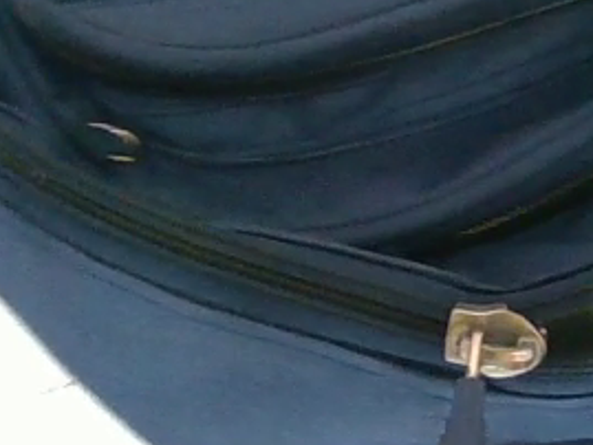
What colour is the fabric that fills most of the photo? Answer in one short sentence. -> The fabric is dark blue.
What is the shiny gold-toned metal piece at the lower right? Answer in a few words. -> a zipper slider
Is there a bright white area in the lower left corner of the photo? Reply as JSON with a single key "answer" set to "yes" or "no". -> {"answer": "yes"}
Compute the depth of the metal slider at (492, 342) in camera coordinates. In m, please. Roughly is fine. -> Roughly 0.11 meters.
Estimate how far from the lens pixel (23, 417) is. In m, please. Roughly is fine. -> 0.22 meters.
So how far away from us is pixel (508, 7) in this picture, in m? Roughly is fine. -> Looks like 0.17 meters.
